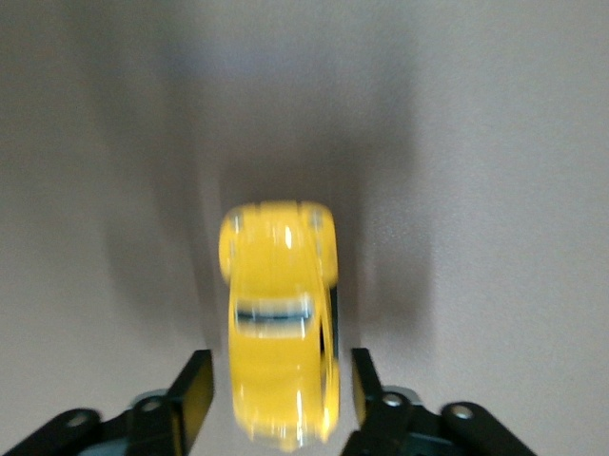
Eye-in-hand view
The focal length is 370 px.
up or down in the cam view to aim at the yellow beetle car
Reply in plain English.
Going by the hand-eye camera, the hand must shift toward the yellow beetle car up.
